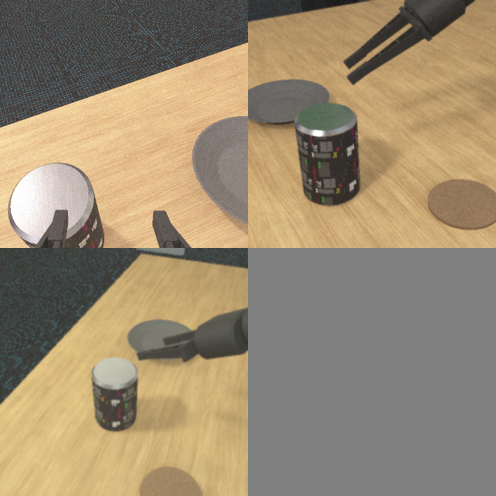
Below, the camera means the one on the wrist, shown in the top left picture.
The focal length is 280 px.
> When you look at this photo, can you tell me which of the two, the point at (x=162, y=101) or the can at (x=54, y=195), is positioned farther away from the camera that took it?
The point at (x=162, y=101)
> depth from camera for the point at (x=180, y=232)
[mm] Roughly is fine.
Approx. 316 millimetres
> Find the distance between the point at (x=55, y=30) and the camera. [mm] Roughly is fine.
Approx. 1948 millimetres
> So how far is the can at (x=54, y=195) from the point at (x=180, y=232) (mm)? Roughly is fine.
Approx. 162 millimetres
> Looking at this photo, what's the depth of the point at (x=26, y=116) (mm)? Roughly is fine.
Approx. 1407 millimetres
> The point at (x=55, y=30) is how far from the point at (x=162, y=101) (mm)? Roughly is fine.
Approx. 1722 millimetres
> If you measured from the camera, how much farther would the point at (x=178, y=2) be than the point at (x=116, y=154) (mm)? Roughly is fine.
Approx. 1727 millimetres
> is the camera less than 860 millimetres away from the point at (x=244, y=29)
No
